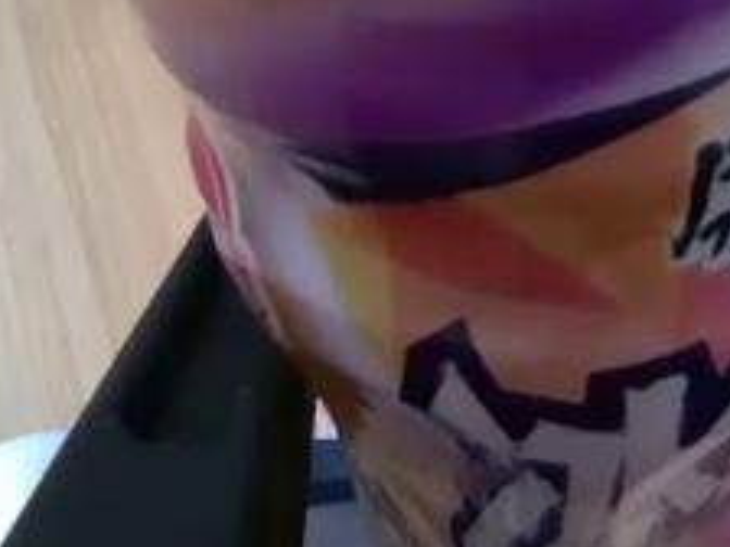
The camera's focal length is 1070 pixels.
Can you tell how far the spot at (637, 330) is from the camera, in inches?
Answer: Its depth is about 2.7 in.
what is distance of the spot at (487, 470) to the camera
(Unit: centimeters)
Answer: It's roughly 7.9 cm from the lens.
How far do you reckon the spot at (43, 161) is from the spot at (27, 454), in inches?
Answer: Around 6.7 in, point to point.
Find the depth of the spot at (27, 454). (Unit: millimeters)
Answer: I'd say 150 mm.
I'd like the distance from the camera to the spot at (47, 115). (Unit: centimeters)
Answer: Somewhere near 31.9 cm.
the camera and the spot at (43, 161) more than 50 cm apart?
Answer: No
